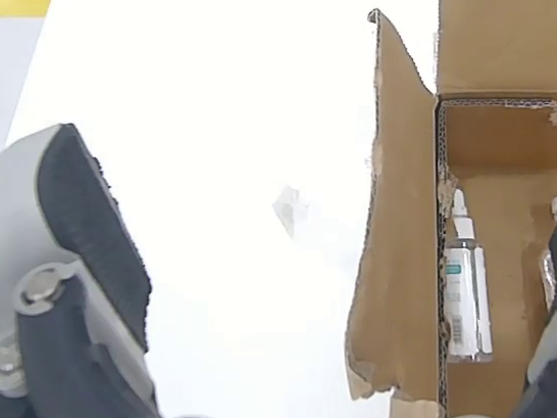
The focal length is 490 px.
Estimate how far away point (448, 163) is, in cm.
45.5
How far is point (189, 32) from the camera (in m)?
0.544
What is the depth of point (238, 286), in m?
0.456
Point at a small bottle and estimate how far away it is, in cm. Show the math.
Position in the image: (465, 306)
Endpoints: (455, 191), (471, 361)
Span in pixels = sqrt((471 - 455)^2 + (361 - 191)^2) = 171 px
Physical span: about 14.2 cm
Distance = focal length * physical span / span in pixels = 490 * 14.2 / 171 = 40.7 cm
